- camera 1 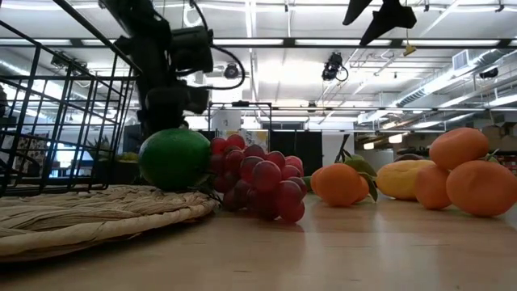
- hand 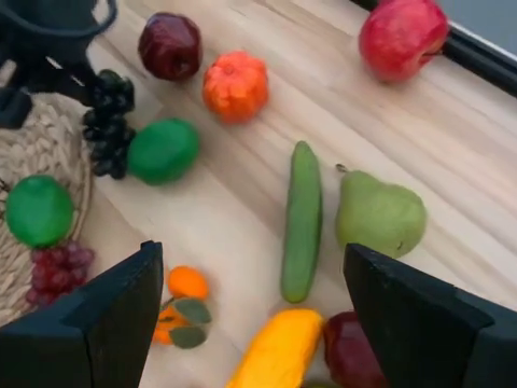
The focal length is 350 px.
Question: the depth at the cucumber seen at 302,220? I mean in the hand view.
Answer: Approximately 34.5 centimetres.

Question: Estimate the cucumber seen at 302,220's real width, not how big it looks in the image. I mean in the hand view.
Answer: Looks like 3.6 centimetres.

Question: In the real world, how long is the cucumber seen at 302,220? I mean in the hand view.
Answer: Looks like 15.8 centimetres.

